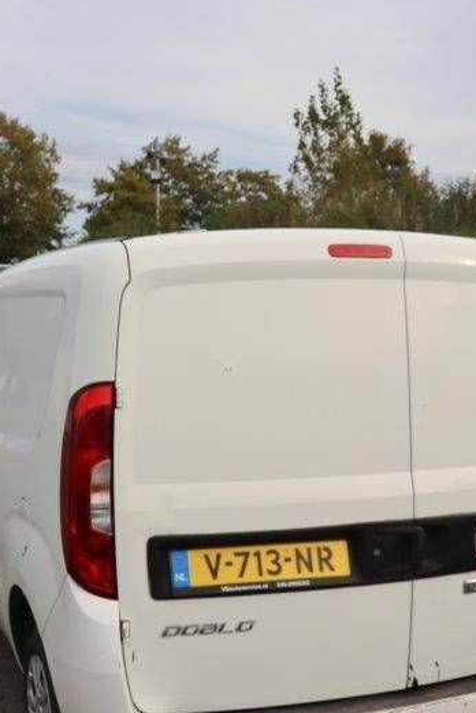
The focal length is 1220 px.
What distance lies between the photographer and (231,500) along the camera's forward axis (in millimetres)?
3732

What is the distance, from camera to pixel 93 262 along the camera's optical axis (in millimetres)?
3898

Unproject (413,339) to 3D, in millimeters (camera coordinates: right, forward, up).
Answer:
(571, 3969, 55)

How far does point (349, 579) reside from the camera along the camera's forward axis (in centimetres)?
386

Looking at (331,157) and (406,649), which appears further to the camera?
(331,157)

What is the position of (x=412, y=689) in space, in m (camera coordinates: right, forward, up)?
(0.59, 3.99, -1.12)

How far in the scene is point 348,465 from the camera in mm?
3872

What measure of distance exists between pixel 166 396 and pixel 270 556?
597 millimetres

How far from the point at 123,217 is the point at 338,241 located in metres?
47.0

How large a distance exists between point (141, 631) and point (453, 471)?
45.6 inches

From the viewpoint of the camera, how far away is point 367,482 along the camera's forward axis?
3883mm

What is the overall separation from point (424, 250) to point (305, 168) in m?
27.2

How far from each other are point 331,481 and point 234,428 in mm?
367

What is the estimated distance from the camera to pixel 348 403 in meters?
3.88

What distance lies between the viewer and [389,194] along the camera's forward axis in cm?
2786

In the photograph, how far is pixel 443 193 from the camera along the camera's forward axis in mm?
26418

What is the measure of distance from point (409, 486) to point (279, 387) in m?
0.56

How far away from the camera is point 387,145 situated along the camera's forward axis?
40451 mm

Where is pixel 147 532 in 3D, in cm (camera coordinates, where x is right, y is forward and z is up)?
(-28, 369, -53)

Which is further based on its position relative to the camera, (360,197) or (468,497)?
(360,197)

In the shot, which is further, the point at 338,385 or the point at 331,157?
the point at 331,157
